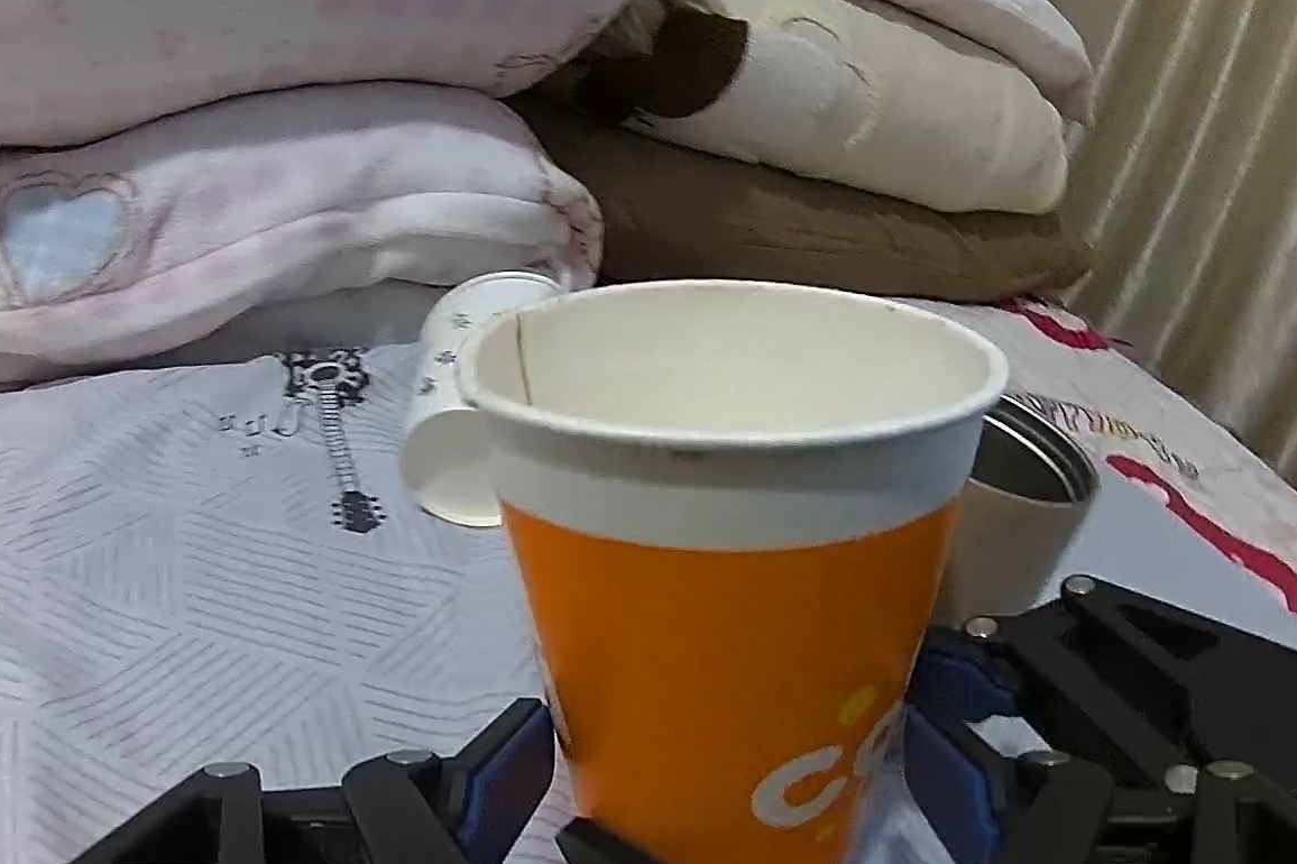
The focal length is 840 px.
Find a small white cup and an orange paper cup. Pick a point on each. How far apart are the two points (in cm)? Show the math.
Small white cup: pixel (447, 433), depth ~ 26.1 cm
Orange paper cup: pixel (727, 474), depth ~ 9.8 cm
Gap in the image plane ~ 9.3 cm
Depth gap = 26.1 - 9.8 = 16.3 cm
Total distance = sqrt(gap in the image plane**2 + depth gap**2) = sqrt(9.3**2 + 16.3**2) = 18.8 cm
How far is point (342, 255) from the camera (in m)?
0.320
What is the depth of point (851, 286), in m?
0.671
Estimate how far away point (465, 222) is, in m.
0.345
